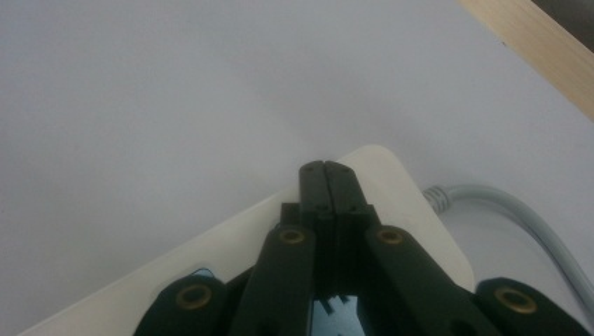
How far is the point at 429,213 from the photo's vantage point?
12.1cm

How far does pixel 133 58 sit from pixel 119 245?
90mm

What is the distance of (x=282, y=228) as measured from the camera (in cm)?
7.6

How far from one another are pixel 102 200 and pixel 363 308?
11.2 centimetres

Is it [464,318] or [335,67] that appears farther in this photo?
[335,67]

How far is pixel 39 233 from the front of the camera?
0.390ft

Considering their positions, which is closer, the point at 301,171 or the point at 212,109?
the point at 301,171

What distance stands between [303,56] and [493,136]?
0.12 m

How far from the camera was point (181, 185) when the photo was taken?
0.441 ft

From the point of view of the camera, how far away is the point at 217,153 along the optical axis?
142 millimetres

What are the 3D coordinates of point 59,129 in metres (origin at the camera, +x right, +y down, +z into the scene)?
(-0.104, -0.017, 0.132)

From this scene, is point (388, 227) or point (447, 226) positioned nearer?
point (388, 227)

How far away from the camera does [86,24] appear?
0.15 metres

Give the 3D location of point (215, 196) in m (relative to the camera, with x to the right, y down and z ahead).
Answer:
(-0.036, 0.013, 0.136)

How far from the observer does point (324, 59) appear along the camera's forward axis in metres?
0.17

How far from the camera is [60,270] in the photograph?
116 millimetres

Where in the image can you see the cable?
(517, 216)

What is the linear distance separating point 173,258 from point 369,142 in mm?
108
